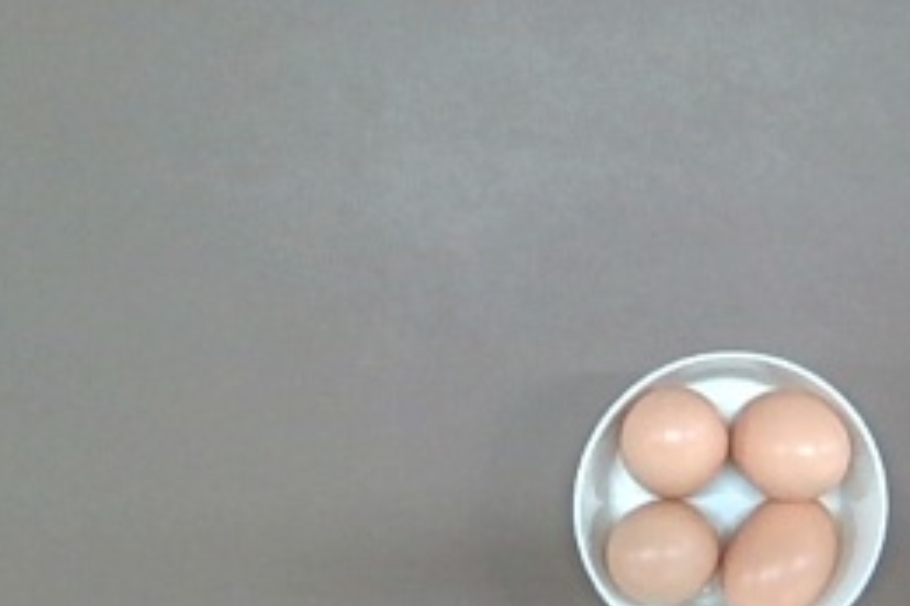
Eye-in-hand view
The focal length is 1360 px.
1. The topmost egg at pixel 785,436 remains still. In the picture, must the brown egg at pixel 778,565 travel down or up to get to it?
Up.
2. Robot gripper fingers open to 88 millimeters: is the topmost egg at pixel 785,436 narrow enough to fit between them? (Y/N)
Y.
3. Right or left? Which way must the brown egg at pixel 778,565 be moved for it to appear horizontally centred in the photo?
Left.
